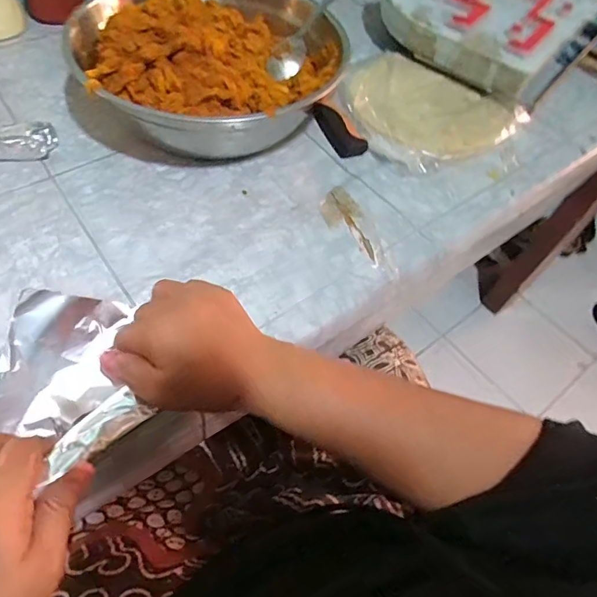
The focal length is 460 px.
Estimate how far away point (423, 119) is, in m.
0.54
